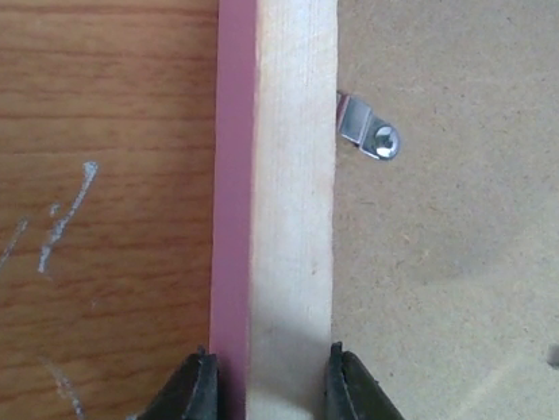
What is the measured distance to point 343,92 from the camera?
0.367 ft

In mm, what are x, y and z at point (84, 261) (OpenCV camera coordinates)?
(-34, 9, 91)

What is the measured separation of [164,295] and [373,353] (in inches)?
1.88

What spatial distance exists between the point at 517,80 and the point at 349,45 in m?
0.05

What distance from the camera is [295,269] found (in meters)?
0.09

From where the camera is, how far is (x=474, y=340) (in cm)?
12.8

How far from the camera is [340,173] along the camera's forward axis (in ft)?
0.37

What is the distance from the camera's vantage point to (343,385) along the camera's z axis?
78mm

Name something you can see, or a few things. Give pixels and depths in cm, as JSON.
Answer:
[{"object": "pale rail", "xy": [295, 69], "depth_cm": 8.6}]

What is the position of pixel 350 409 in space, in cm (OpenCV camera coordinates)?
(0.9, 2.7, 7.2)

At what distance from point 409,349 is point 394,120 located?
5.1cm

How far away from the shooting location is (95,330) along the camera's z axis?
91 mm

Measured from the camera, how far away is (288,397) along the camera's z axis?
8.5 centimetres

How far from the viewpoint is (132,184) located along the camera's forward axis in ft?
0.31

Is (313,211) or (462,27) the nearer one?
(313,211)

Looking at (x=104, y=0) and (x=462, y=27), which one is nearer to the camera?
(x=104, y=0)

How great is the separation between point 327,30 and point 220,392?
0.212 feet
